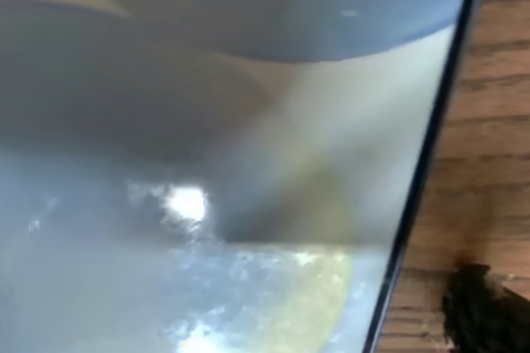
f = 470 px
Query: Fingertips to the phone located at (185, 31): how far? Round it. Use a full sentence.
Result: The phone located at (185, 31) lies roughly 0.06 metres from the fingertips.
